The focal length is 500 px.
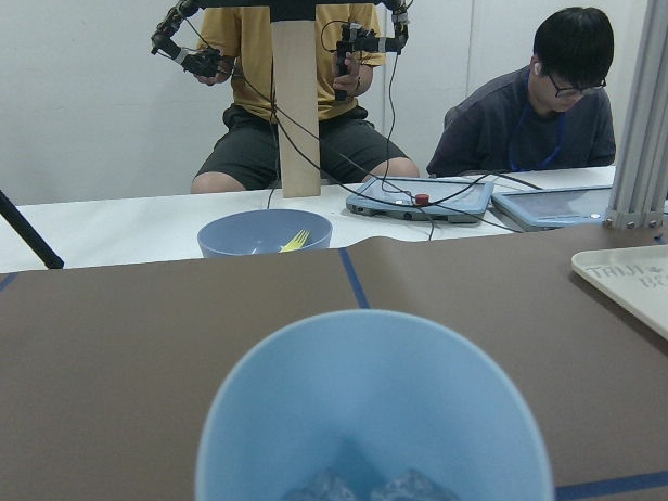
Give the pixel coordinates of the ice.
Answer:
[414, 492]

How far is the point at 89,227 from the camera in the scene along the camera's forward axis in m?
1.07

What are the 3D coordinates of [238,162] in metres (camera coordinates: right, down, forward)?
(-0.263, -0.242, 1.380)

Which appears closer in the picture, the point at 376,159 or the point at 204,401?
the point at 204,401

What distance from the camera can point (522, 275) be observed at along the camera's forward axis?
56.1 cm

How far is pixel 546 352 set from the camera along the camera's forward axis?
0.42 meters

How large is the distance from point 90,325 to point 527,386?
39.9 centimetres

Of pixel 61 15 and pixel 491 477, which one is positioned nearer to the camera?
pixel 491 477

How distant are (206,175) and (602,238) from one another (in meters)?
0.98

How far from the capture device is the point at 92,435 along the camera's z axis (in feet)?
1.15

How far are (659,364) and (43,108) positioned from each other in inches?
97.23

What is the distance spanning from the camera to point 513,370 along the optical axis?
40.5 cm

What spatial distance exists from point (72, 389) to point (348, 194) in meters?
0.89

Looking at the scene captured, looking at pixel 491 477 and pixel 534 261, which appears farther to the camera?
pixel 534 261

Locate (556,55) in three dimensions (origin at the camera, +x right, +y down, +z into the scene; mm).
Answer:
(487, -425, 1103)

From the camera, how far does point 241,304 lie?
1.703 feet

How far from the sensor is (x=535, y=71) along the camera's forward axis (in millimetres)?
1188

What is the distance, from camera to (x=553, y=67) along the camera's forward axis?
3.682ft
